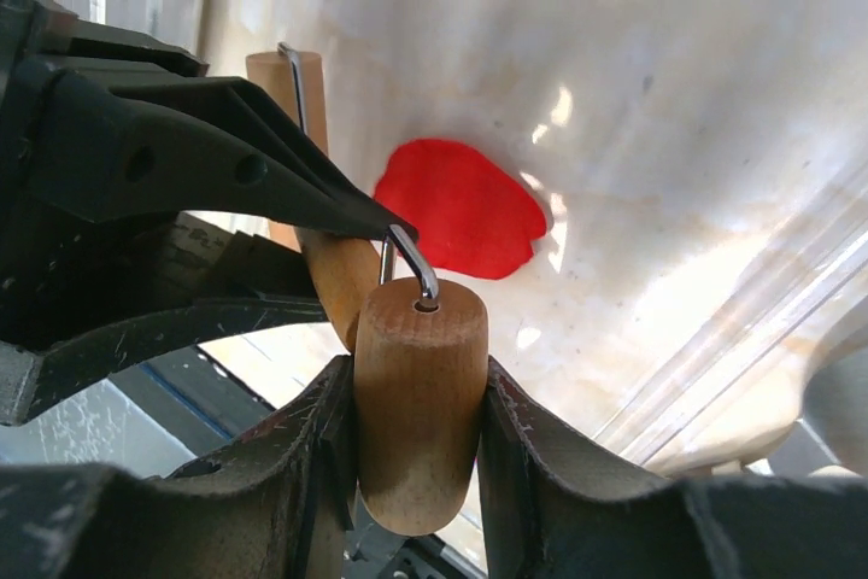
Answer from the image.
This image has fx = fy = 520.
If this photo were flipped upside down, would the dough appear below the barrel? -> yes
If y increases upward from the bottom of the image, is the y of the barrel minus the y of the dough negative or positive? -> negative
